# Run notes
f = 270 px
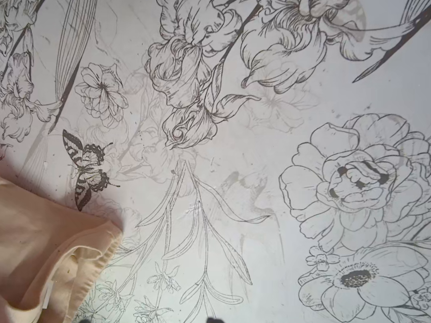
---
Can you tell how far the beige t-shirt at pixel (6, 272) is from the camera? 246mm.
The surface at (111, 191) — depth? 285mm.
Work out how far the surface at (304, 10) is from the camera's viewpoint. 238mm.
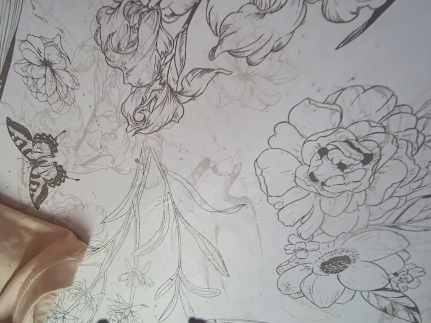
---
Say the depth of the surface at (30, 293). 215mm.
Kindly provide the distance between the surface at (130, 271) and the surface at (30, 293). 98mm.
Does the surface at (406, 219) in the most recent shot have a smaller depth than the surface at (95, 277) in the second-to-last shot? Yes.
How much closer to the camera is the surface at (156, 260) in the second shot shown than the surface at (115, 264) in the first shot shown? 42mm.
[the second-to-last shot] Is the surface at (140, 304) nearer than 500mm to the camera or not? Yes.
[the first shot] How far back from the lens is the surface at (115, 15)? 253mm.
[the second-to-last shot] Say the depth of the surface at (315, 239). 266mm.
